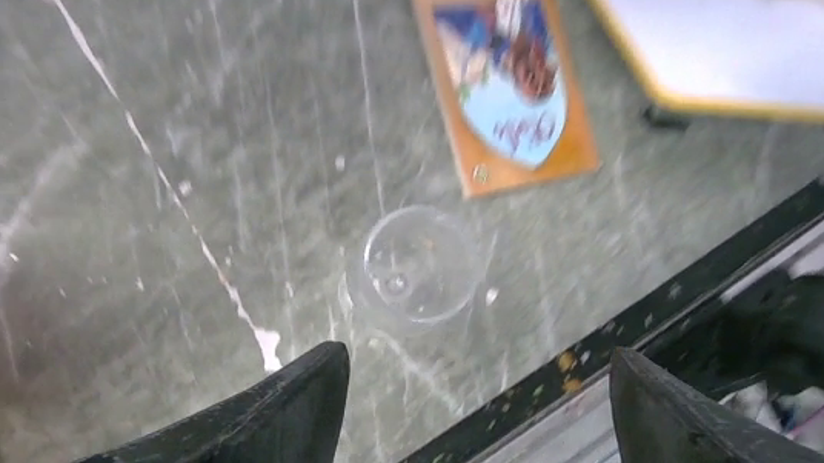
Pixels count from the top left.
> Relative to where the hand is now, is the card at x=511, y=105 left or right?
Right.
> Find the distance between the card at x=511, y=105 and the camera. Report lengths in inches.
Approx. 20.0 inches.
